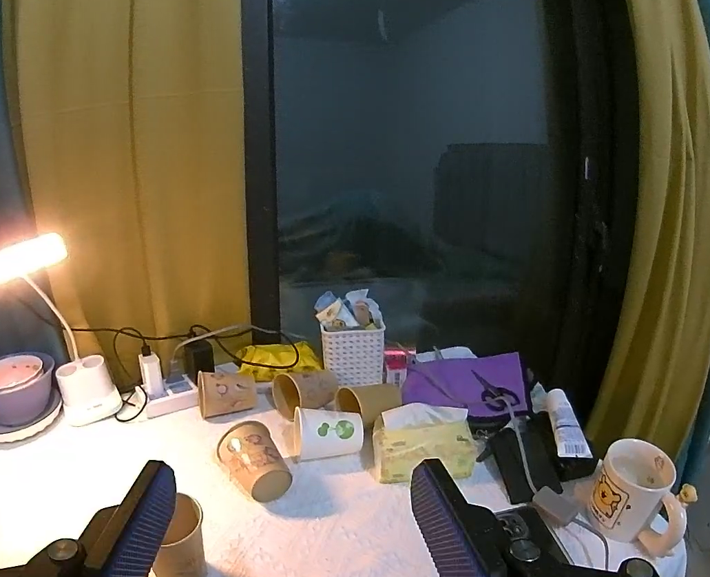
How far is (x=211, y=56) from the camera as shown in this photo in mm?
455

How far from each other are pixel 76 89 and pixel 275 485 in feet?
1.913

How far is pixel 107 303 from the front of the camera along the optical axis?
59.4 centimetres

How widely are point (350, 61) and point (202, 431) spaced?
629 millimetres

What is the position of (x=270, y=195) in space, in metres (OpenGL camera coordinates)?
(-0.131, 0.151, -0.656)

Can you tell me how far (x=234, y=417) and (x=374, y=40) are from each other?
65.9 cm

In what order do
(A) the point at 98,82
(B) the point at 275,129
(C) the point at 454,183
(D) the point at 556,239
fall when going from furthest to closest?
(D) the point at 556,239 > (C) the point at 454,183 > (B) the point at 275,129 > (A) the point at 98,82

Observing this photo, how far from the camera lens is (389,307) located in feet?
2.904

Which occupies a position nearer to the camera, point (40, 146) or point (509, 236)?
point (40, 146)

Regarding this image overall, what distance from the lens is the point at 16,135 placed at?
44.2 centimetres

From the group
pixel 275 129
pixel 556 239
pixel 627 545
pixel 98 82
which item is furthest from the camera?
pixel 556 239

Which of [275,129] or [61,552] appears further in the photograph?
[275,129]

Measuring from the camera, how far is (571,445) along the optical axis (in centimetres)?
46.5

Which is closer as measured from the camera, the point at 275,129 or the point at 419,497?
the point at 419,497

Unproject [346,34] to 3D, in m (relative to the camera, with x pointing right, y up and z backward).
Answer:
(0.002, 0.424, -0.614)

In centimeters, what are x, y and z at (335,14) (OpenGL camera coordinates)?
(-1.5, 45.2, -59.0)

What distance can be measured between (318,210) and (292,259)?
98mm

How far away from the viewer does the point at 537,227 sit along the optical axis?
999 mm

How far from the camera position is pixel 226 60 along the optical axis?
461 millimetres

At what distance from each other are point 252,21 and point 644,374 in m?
1.112

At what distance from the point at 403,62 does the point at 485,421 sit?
0.603 metres

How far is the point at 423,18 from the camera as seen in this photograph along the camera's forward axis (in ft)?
2.128

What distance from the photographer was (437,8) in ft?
2.128
